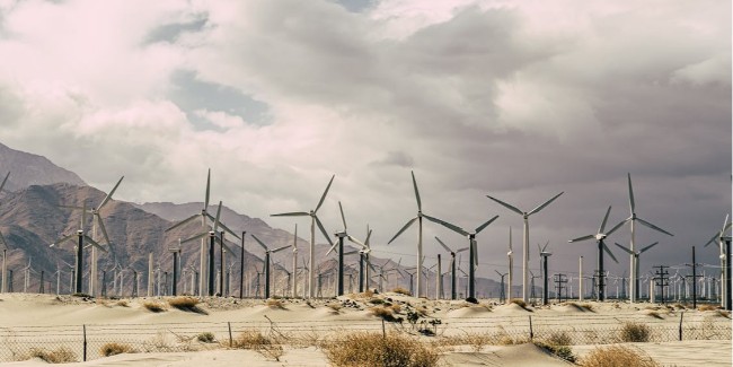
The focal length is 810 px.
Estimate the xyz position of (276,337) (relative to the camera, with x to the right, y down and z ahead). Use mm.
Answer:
(-5495, 9400, 49344)

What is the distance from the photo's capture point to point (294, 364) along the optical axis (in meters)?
30.9

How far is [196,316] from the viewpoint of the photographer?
78.7 meters

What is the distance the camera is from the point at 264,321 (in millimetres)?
74125

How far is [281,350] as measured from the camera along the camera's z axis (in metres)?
35.0

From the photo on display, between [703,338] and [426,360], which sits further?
[703,338]

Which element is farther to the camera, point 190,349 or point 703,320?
point 703,320

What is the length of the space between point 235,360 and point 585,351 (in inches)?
763

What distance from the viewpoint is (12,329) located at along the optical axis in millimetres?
70250

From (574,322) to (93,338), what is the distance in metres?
44.5

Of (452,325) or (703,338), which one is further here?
(452,325)

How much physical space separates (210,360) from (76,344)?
28.6 metres

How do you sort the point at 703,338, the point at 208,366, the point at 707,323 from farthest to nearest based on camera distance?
the point at 707,323 → the point at 703,338 → the point at 208,366

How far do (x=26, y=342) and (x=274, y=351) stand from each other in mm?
32042

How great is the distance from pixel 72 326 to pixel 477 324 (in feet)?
123

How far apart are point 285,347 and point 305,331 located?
24864mm

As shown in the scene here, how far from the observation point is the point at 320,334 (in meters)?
60.2

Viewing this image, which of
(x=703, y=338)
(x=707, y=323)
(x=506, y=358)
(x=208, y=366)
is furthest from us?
(x=707, y=323)

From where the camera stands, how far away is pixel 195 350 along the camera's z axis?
40.2 metres

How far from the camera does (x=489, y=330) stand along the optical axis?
70562 mm

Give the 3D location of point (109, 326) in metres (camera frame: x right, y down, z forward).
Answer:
(-21.95, 12.25, 68.88)

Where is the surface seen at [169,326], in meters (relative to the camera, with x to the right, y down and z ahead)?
(-17.10, 12.44, 69.94)

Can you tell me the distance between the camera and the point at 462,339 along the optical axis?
164 feet
